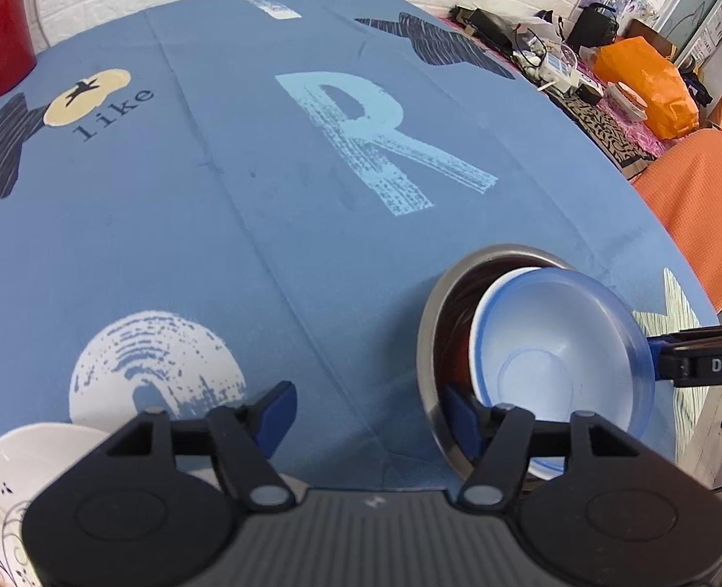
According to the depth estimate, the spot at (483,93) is 14.6in from the camera.
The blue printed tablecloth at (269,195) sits 9.1in from the camera.
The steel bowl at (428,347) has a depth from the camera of 5.9in.
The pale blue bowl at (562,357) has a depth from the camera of 6.6in.
